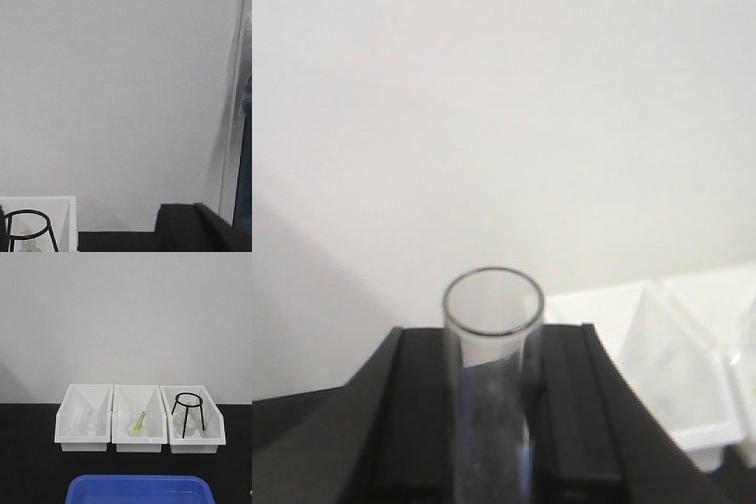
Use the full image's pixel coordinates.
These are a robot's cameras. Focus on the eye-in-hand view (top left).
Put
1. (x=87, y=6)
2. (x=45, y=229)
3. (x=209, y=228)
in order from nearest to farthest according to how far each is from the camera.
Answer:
(x=209, y=228), (x=45, y=229), (x=87, y=6)

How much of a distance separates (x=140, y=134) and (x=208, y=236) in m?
0.673

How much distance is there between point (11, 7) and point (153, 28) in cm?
25.2

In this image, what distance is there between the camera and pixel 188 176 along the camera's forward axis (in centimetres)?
81.3

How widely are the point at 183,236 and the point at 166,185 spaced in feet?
2.362

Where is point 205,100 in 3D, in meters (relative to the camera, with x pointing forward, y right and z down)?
(0.770, 0.147, -0.047)

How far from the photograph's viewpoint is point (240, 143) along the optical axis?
2.577 feet

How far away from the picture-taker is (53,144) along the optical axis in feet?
2.514

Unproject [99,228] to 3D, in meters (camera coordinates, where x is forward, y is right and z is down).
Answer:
(0.830, -0.057, 0.213)

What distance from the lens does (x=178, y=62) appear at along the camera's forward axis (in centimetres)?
74.4

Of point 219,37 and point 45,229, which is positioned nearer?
point 45,229

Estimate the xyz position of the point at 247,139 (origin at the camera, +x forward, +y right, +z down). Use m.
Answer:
(0.772, 0.222, 0.025)

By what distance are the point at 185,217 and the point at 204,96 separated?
671mm

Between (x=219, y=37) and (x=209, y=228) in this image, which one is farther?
(x=219, y=37)

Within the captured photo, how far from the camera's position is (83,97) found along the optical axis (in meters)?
0.745

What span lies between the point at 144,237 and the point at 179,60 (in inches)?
14.13

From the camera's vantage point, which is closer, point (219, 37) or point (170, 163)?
point (219, 37)

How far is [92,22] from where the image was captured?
70.8cm

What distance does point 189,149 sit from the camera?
796 millimetres

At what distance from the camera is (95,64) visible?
730 mm

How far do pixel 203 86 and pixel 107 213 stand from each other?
31.7 cm

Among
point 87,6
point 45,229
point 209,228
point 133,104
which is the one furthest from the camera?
point 133,104

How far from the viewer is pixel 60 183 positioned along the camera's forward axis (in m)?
0.792
